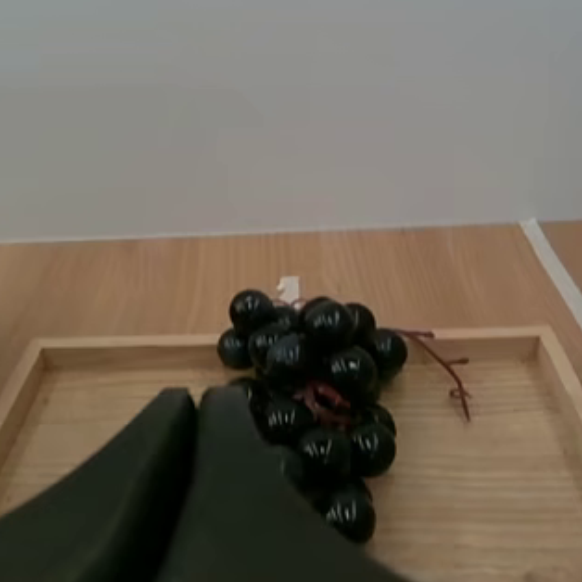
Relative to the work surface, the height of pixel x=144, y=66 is twelve centimetres.
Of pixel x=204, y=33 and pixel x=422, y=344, pixel x=204, y=33 is higher.
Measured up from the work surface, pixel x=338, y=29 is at fourteen centimetres.
